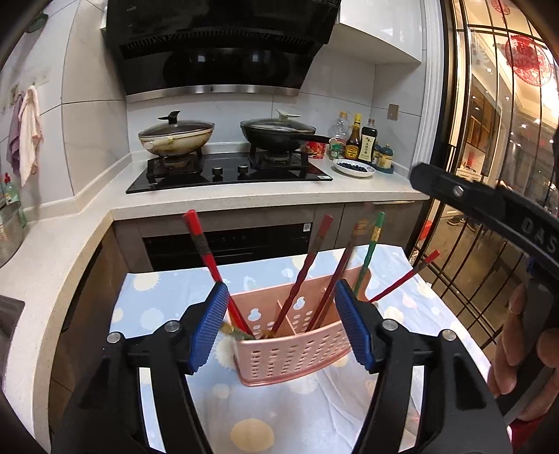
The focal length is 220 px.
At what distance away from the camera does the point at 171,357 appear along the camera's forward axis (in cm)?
6.1

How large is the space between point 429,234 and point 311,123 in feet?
2.919

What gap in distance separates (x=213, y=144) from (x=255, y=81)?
0.388 m

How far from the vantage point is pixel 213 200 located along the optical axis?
1.935ft

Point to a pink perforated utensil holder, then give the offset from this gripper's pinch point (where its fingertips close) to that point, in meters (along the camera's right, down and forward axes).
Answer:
(297, 353), offset (0.019, 0.100, 0.071)

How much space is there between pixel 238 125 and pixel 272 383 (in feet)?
3.606

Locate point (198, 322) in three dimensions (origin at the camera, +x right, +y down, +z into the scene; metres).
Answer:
(-0.036, 0.042, 0.083)

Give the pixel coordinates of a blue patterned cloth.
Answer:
(245,412)

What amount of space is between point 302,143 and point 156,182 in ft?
1.921

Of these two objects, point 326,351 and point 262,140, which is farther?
point 262,140

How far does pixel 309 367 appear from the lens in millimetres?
252

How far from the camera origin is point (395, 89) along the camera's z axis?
917 mm

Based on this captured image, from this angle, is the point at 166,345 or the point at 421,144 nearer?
the point at 166,345

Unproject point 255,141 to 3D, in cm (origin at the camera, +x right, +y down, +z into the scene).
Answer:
(-9.8, -33.7, 79.9)

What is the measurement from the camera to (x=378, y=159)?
1.045 m

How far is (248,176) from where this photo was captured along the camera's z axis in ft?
2.422

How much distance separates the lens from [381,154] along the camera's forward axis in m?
1.010

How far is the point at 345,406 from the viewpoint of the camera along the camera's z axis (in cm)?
21.1
